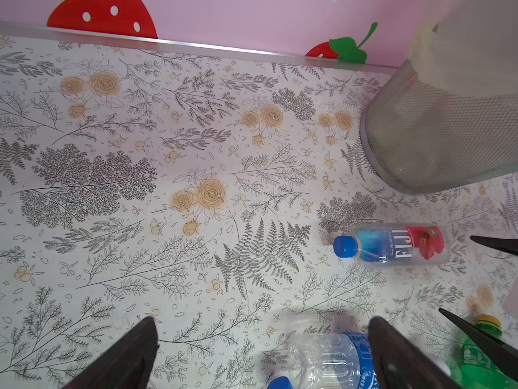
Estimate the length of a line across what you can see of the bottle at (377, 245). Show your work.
True size ~ 17.4 cm
Endpoints: (333, 245), (448, 245)
Apparent size = 448 - 333 = 115 px
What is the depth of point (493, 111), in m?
0.238
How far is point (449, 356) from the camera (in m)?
0.352
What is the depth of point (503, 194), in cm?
47.5
